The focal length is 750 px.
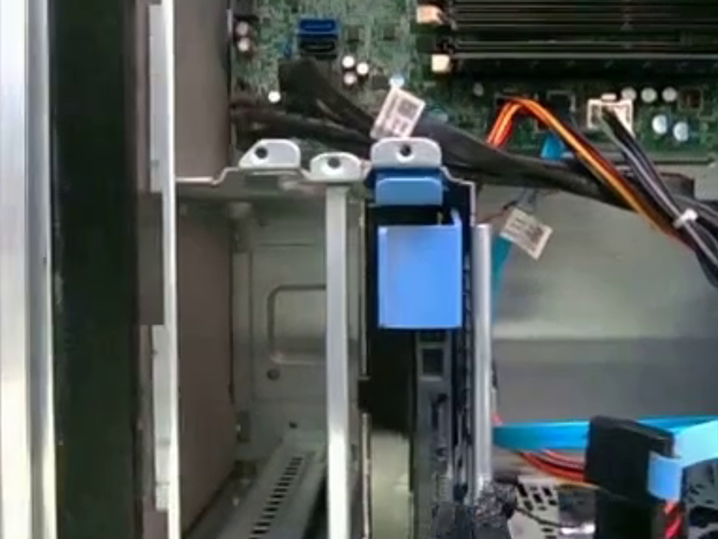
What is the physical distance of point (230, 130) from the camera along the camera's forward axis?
32.7 cm

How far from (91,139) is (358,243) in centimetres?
6.9

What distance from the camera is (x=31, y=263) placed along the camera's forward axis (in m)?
0.361

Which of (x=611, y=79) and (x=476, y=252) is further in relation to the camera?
(x=611, y=79)

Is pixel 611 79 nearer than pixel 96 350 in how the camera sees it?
No

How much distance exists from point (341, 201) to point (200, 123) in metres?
0.113

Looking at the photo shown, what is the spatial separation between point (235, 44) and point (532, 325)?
18.5 centimetres

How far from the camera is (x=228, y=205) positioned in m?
0.333

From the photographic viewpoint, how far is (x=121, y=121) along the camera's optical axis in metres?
0.175

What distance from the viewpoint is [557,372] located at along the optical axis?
0.345 m

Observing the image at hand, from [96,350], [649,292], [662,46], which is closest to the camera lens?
[96,350]

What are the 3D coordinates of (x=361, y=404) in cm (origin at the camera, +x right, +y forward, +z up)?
(0.1, 19.7, -3.5)

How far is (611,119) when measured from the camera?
0.948 feet

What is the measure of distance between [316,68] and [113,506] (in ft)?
0.547

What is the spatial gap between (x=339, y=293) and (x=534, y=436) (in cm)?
8.7

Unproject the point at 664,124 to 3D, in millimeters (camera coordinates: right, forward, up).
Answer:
(133, 310, 63)

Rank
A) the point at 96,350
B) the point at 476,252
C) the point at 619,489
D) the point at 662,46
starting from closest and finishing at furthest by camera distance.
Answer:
the point at 619,489 < the point at 96,350 < the point at 476,252 < the point at 662,46

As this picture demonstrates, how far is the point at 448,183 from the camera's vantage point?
193mm

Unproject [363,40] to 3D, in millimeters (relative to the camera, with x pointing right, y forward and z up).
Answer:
(2, 324, 101)

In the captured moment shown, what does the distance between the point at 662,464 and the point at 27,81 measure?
0.328m

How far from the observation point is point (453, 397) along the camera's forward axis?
7.81 inches

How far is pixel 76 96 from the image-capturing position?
175 mm

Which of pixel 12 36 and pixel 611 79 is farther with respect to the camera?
pixel 12 36
